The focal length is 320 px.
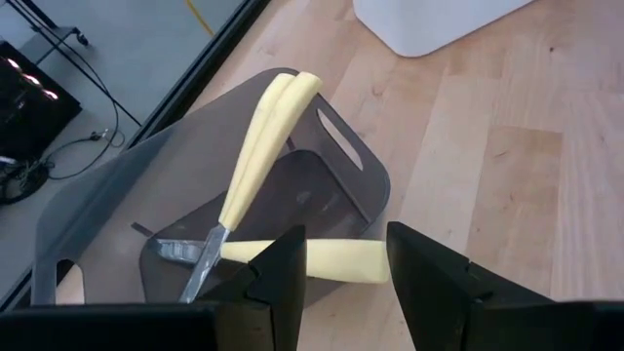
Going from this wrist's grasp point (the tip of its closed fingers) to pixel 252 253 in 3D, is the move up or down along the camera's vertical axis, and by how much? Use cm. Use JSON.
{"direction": "down", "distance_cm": 2.3}

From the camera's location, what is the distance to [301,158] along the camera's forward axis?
0.27 metres

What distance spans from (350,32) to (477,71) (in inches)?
5.74

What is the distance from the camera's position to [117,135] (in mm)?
1796

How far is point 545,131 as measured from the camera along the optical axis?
0.23 meters

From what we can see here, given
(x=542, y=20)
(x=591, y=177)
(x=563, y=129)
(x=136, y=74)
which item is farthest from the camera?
(x=136, y=74)

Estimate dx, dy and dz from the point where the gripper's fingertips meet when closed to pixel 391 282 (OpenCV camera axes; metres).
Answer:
(0.040, 0.048, 0.095)

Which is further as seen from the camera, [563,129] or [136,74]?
[136,74]

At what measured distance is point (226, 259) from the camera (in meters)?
0.20

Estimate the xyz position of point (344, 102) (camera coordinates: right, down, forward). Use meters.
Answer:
(0.028, -0.072, 0.299)

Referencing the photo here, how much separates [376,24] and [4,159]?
2324mm

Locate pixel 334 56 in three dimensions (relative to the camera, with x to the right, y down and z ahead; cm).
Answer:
(2.2, -13.2, 33.9)

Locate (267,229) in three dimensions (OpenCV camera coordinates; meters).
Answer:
(-0.037, 0.040, 0.248)

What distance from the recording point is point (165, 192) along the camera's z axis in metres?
0.25

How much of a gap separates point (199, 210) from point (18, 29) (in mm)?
3798

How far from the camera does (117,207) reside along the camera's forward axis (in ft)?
0.77

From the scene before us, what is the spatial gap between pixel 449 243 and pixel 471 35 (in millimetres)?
215

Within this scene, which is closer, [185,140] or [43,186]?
[185,140]

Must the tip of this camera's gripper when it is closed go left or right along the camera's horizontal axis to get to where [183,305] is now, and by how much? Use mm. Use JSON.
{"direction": "left", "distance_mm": 25}

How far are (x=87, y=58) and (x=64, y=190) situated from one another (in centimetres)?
285.4

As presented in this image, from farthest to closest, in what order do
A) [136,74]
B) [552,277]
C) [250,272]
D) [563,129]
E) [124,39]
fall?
[124,39] → [136,74] → [563,129] → [552,277] → [250,272]

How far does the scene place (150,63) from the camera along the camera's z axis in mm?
2137

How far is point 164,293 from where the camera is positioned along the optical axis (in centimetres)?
23.8

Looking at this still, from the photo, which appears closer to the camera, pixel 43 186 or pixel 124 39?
pixel 43 186

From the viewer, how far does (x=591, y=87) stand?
243 mm

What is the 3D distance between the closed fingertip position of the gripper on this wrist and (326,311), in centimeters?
11.7

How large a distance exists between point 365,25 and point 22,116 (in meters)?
2.26
